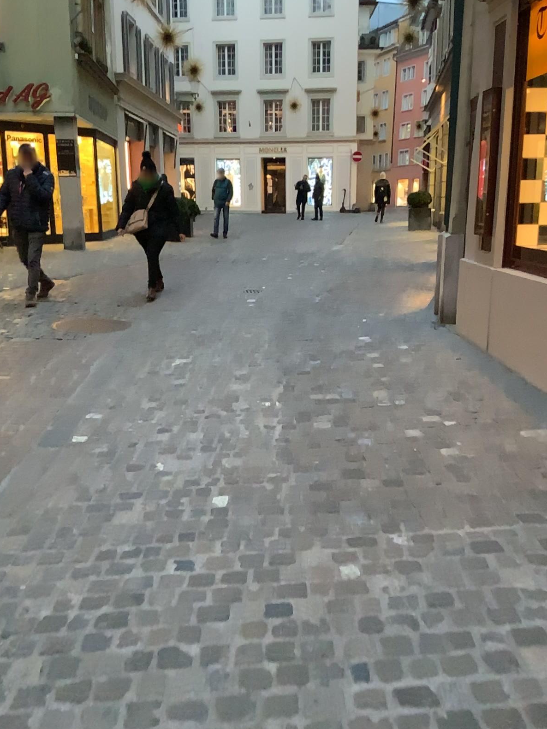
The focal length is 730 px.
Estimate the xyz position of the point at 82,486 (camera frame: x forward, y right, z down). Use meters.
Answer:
(3.23, -0.84, 0.54)

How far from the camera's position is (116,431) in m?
3.96

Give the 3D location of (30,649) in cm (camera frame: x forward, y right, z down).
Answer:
(210, -69, 81)

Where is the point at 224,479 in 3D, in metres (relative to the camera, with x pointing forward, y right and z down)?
(3.26, -0.22, 0.51)

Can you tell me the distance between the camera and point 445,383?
15.0ft

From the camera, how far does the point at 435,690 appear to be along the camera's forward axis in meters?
1.85

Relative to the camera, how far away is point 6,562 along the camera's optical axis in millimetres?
2585

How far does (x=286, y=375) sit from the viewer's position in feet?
16.1

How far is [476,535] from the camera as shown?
2651mm

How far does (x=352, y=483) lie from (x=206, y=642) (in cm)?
125

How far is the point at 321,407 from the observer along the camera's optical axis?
13.9 ft

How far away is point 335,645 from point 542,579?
75cm

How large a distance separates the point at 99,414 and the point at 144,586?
6.60ft

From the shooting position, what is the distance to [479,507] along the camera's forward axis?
2878mm

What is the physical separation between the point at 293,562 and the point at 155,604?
50 cm

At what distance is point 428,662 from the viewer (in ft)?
6.41
